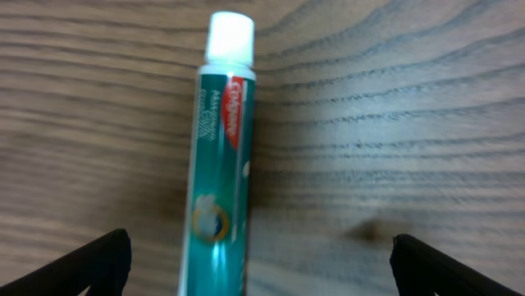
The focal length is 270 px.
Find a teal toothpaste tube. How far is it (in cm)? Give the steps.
Location: (214, 249)
Edge pixels: (191, 152), (248, 157)
Apparent span = sqrt((248 - 191)**2 + (157 - 152)**2) = 57 px
Physical span ~ 2.1 cm
Depth = focal length * physical span / apparent span = 270 * 2.1 / 57 = 9.9 cm
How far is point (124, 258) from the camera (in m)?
0.09
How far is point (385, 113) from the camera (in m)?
0.11
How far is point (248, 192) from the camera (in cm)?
11.6
